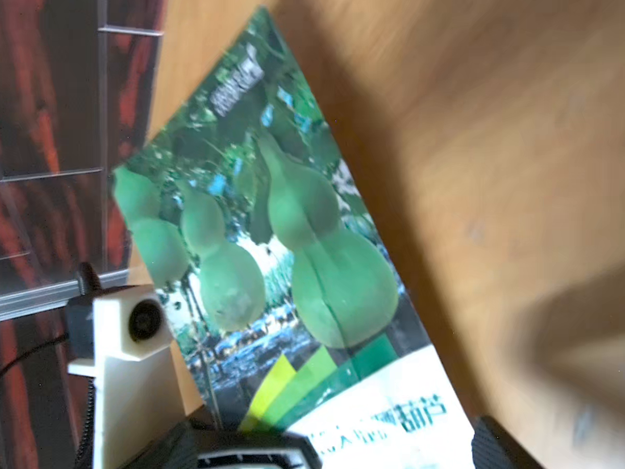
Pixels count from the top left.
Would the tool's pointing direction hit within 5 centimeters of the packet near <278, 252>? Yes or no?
yes

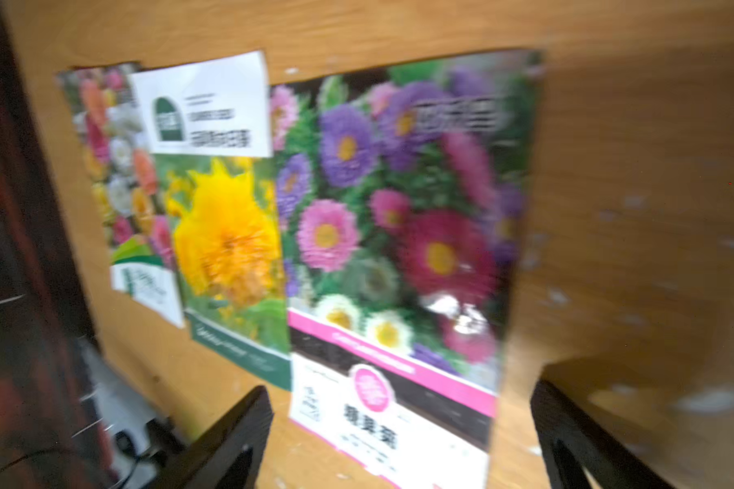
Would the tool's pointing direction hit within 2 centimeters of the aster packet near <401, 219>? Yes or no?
no

